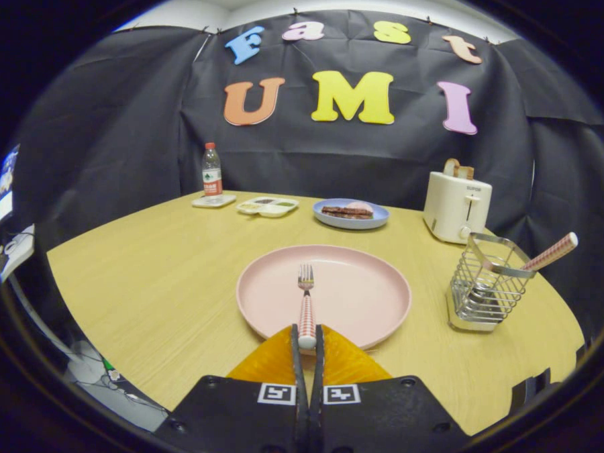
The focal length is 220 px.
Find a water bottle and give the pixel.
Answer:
(211,172)

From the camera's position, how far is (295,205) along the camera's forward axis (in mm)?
609

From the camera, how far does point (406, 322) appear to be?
19.9 cm

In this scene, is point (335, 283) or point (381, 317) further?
point (335, 283)

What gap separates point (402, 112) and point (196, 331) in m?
0.97

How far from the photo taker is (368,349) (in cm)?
16.6

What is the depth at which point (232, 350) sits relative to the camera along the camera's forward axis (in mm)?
160

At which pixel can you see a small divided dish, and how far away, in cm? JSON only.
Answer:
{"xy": [268, 207], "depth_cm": 58.9}

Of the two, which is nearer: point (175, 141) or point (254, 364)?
point (254, 364)

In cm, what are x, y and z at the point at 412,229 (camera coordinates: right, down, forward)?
(29.0, 0.6, 52.0)

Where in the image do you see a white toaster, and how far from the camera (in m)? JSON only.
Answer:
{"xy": [456, 207], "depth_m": 0.384}

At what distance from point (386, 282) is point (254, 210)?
15.74 inches

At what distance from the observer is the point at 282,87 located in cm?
77.9

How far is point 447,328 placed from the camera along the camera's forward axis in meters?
0.18

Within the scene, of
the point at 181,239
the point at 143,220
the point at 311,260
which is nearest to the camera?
the point at 311,260

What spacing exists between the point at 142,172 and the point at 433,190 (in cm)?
116.3

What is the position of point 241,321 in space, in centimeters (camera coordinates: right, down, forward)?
(-6.5, 11.3, 20.1)

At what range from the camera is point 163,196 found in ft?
3.01

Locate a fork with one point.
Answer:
(305, 288)

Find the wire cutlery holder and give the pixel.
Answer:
(485,285)

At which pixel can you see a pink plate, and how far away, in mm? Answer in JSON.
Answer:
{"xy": [350, 302], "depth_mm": 230}

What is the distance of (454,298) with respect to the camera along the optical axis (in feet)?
0.66

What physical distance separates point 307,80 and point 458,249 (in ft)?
3.08
